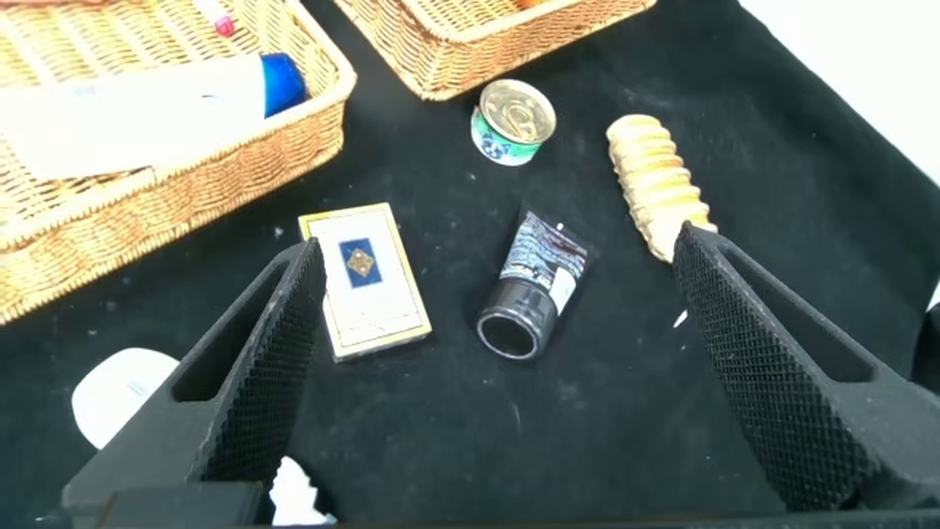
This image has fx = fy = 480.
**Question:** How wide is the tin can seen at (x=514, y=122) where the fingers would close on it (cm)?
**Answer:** 6.1

